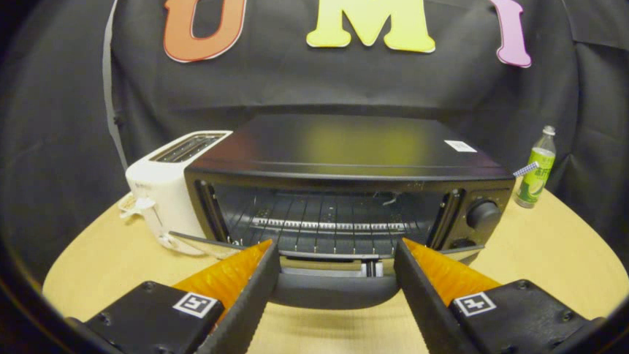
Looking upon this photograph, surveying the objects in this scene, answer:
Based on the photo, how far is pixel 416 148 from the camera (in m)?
0.240

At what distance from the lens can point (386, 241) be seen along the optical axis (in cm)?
31.1

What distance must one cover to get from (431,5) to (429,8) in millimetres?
17

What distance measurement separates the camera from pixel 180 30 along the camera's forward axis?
0.484 metres

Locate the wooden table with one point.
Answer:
(543, 246)

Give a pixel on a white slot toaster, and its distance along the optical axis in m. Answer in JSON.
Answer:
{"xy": [164, 191], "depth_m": 0.257}

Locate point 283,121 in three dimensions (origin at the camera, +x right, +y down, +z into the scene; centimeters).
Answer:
(-4.8, -9.7, 35.3)

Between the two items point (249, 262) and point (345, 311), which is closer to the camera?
point (249, 262)

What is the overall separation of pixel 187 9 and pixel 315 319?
876mm

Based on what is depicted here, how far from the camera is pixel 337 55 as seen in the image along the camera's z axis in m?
0.518

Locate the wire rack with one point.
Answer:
[332,224]

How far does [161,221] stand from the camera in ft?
0.928

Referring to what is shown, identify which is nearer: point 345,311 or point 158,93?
point 345,311

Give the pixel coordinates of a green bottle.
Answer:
(537, 172)

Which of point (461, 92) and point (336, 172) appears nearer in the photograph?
point (336, 172)

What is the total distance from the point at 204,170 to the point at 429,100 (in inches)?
22.04

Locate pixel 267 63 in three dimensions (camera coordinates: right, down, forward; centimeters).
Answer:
(-12.4, -32.0, 53.0)

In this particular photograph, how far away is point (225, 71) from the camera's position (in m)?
0.536

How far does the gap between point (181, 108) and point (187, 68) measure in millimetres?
131

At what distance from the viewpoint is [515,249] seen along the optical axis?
11.35 inches

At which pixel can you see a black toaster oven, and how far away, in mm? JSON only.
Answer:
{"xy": [346, 158], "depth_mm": 220}

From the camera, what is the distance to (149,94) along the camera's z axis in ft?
1.836
